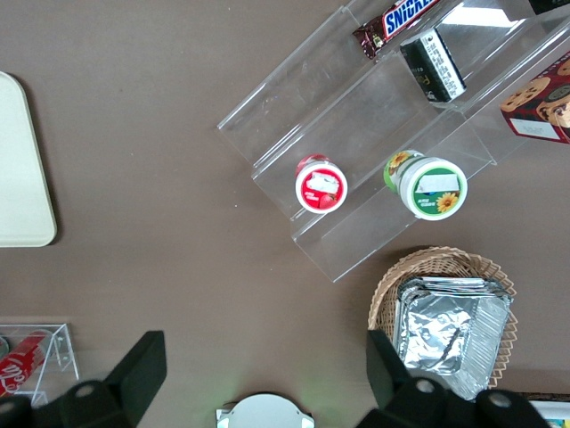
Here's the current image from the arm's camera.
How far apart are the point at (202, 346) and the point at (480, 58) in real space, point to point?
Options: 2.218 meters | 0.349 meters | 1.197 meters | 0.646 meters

0.646 meters

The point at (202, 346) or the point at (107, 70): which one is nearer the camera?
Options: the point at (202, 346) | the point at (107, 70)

the point at (107, 70)

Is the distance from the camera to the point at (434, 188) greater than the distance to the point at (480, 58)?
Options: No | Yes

No

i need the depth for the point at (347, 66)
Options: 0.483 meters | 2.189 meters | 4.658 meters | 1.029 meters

0.483 meters

